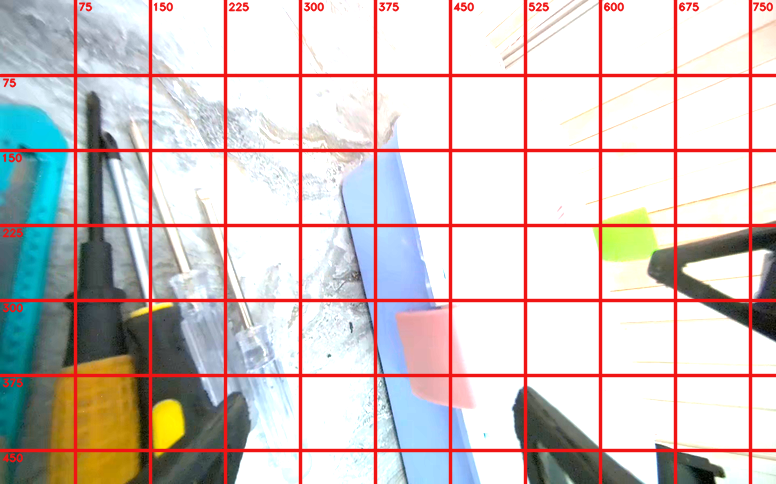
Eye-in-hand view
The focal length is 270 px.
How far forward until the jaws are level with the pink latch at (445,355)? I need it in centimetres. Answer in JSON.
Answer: {"answer_cm": 4.2}
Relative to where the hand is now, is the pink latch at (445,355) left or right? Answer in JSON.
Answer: {"answer": "right"}
